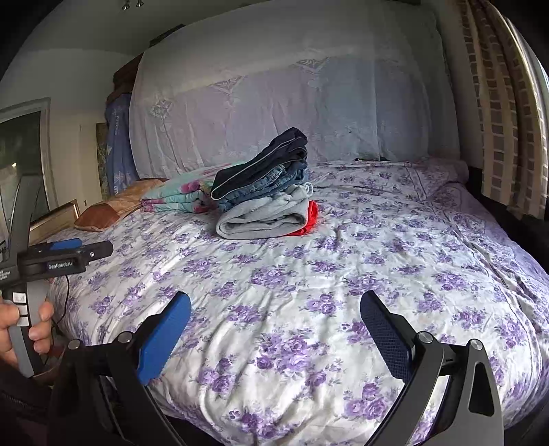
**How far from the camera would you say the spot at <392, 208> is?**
0.620 m

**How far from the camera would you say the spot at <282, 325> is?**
0.255 m

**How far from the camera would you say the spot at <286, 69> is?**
0.781 m

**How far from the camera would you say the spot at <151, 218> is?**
0.726 m

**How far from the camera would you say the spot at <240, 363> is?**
0.204 m

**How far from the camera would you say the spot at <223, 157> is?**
1.051 m

